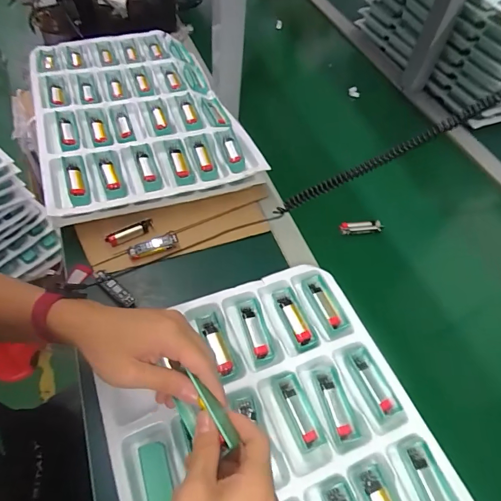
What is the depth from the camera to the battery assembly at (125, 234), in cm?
53.6
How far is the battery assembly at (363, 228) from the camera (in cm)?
60.1
